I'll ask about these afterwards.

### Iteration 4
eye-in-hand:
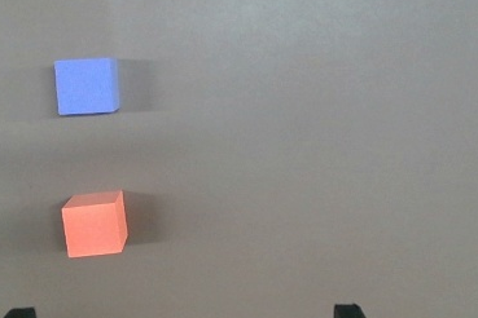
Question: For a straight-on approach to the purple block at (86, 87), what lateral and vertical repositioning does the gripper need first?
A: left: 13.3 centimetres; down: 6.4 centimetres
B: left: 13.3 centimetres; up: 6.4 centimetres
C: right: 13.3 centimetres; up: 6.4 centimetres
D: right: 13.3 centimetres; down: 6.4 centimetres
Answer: B


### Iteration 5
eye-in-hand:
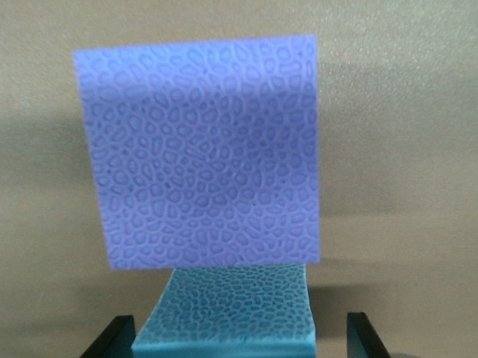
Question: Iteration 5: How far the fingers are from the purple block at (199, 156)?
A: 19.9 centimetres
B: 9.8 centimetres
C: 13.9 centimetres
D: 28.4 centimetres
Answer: B

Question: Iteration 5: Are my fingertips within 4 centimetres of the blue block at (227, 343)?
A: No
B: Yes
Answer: A

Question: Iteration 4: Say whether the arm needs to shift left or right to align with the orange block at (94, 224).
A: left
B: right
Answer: A

